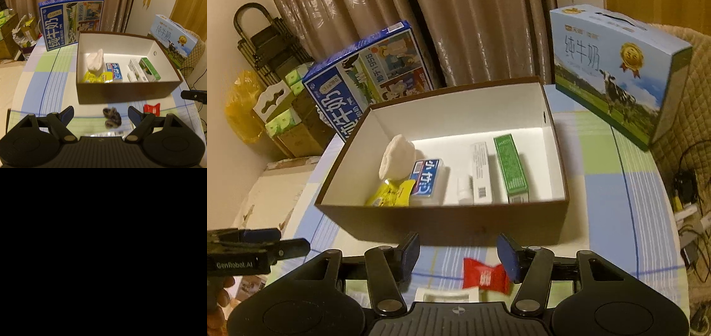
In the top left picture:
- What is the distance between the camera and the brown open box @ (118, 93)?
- Estimated at 28.8 centimetres.
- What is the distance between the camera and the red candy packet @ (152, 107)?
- Estimated at 32.7 centimetres.
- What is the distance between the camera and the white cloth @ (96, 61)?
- Estimated at 34.9 centimetres.
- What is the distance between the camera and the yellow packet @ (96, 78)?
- Estimated at 37.3 centimetres.
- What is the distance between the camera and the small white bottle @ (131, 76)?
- Estimated at 39.0 centimetres.
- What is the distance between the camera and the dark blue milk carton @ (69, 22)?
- Estimated at 38.4 centimetres.
